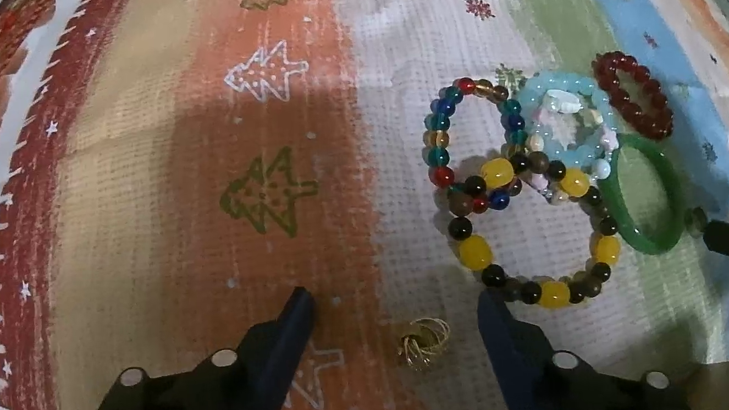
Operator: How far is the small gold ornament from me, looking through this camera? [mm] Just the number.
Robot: 122
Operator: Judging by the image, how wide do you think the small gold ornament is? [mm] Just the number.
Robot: 22
